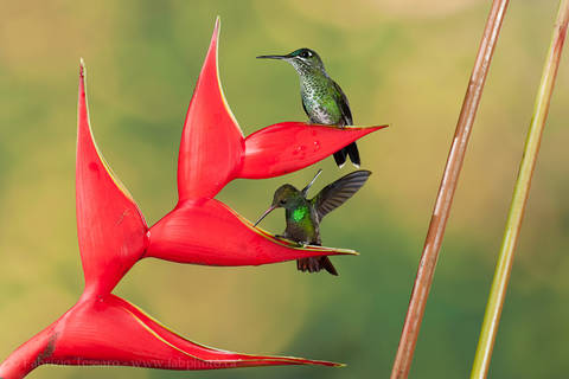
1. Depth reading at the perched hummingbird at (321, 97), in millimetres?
536mm
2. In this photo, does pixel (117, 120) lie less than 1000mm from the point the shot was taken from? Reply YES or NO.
YES
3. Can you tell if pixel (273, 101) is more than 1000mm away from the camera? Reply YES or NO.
NO
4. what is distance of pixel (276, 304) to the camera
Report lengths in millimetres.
563mm
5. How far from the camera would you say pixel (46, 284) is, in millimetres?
525mm
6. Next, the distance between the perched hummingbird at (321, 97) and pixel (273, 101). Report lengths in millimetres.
44mm
